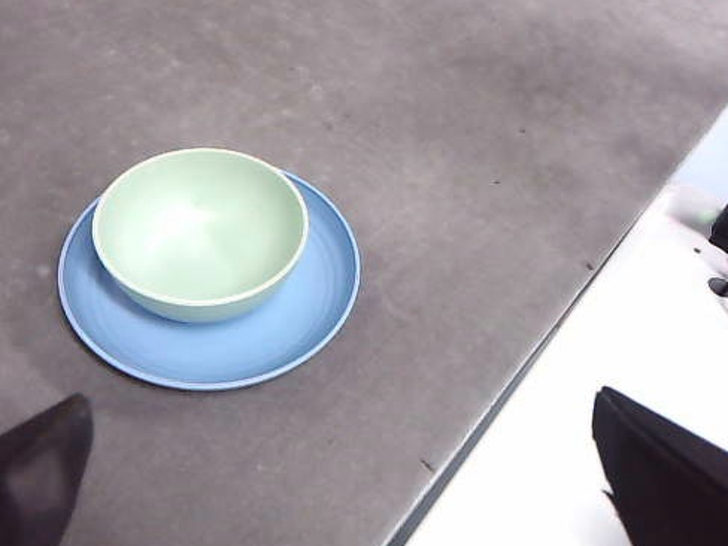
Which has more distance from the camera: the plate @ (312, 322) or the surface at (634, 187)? surface at (634, 187)
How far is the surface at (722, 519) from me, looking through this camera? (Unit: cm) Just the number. 8.8
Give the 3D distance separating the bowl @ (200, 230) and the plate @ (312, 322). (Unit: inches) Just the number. 4.5
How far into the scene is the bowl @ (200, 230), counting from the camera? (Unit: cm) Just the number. 50.1
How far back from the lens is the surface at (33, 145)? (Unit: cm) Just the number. 54.3
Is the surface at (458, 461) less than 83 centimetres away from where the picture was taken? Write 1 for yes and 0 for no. 1
